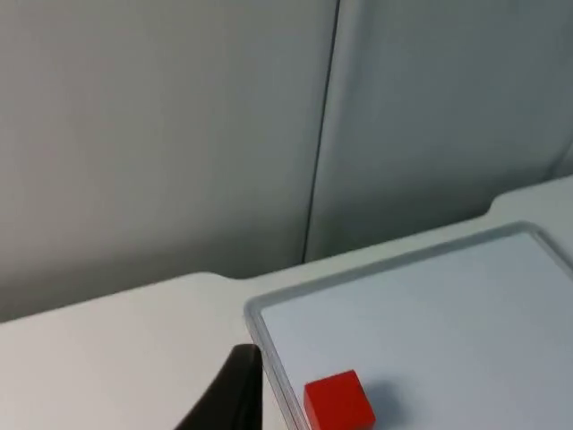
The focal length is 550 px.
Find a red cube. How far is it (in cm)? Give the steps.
Position in the image: (339, 404)
Edges: (307, 415), (366, 397)
Apparent size = sqrt((366 - 307)^2 + (415 - 397)^2) = 62 px
True size: about 5.8 cm
Distance from the camera = focal length * true size / apparent size = 550 * 5.8 / 62 = 51.5 cm
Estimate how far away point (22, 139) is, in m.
0.485
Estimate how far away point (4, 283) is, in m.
0.602
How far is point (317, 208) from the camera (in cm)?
68.7
